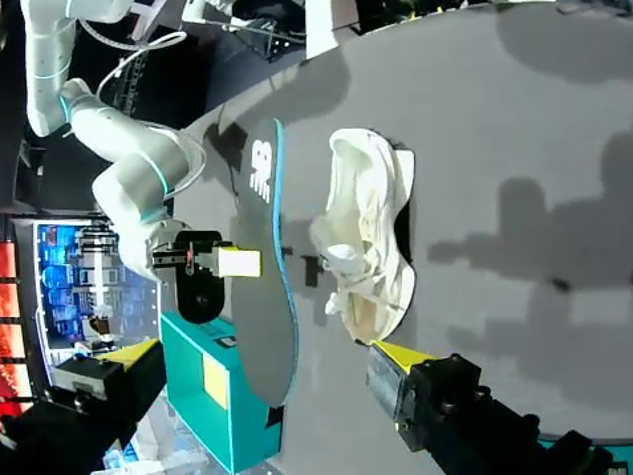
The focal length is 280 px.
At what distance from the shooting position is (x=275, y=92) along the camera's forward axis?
573 millimetres

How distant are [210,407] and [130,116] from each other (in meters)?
2.257

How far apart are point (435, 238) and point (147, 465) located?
227.67 inches

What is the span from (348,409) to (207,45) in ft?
10.700

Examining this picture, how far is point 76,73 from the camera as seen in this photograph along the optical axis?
1.387 metres

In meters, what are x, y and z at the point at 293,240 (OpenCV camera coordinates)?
(-0.043, 0.006, 0.531)

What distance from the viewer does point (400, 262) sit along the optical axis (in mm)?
368

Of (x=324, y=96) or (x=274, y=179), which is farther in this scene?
(x=324, y=96)

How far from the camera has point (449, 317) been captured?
339 millimetres

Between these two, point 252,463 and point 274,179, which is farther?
point 252,463

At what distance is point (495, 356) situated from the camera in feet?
0.946

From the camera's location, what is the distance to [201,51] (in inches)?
94.60

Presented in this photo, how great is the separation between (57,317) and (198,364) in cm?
579.7

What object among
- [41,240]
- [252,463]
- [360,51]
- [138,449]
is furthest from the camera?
[41,240]

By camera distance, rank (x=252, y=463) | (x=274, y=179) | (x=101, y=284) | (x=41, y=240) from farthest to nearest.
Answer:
(x=101, y=284)
(x=41, y=240)
(x=252, y=463)
(x=274, y=179)

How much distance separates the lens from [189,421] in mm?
586

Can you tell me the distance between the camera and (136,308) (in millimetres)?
3686

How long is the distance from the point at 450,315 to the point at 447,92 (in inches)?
12.18

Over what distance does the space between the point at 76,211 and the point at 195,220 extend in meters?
1.814

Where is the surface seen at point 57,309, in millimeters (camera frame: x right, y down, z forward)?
(-5152, 1464, 3720)

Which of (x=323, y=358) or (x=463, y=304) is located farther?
(x=323, y=358)

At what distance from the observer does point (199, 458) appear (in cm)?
330.6

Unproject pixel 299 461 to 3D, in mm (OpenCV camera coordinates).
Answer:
(-20, 512, 495)
